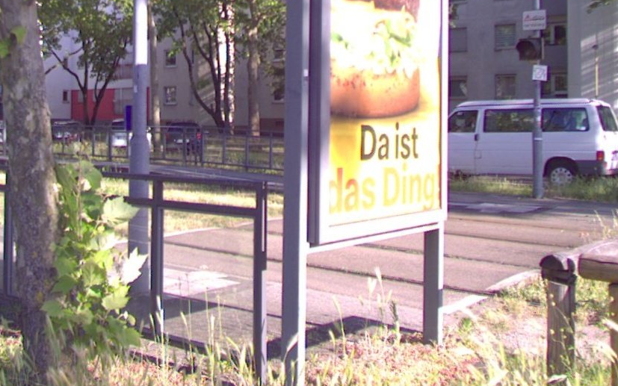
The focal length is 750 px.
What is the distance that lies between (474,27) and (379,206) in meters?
33.9

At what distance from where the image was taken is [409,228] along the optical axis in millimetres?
10280

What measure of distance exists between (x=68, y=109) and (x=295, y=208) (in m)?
52.5

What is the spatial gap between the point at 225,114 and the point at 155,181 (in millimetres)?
45005

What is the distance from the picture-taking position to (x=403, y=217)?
38.2ft

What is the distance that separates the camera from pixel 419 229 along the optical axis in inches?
402

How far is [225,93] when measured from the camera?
48222 mm

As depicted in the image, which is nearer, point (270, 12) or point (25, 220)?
point (25, 220)

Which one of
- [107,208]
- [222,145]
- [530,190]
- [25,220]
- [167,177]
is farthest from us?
[222,145]

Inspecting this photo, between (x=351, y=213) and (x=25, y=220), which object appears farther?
(x=351, y=213)

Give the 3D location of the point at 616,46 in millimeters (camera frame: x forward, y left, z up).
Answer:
(37230, -14255, 6794)

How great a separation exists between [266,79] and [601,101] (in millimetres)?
30449

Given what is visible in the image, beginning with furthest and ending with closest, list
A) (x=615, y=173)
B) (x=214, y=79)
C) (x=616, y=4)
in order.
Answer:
(x=214, y=79) → (x=616, y=4) → (x=615, y=173)

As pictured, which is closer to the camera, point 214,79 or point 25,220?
point 25,220

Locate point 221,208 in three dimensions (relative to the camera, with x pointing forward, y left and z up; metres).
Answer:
(11.45, 1.36, -0.24)

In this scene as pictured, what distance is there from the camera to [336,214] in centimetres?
1174

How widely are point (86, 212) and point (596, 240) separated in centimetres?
673

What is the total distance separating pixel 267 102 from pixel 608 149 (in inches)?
1424

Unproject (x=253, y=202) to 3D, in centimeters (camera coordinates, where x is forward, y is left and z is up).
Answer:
(1277, 96, -16)

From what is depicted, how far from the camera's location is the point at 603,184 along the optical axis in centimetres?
1654

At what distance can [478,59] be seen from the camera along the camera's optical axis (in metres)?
44.3

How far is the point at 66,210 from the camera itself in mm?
10924

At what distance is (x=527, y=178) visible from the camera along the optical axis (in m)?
14.9
